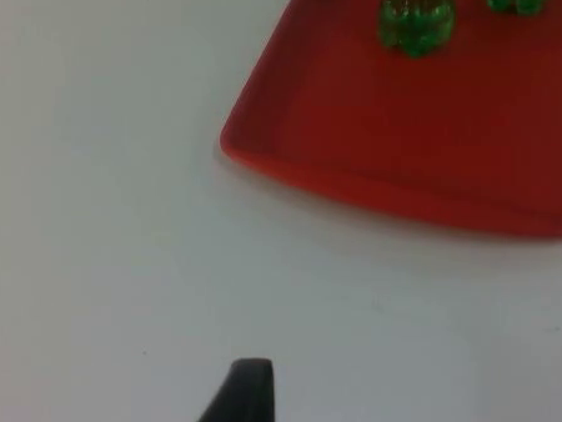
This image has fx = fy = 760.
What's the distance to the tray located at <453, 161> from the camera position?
53.1 centimeters
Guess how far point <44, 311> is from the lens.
46.4 centimeters
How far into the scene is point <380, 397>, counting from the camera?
42.6 centimeters
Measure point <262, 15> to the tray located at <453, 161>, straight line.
22.1 centimeters
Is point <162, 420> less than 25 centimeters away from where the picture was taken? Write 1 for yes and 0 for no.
0
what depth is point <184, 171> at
53.3 centimeters
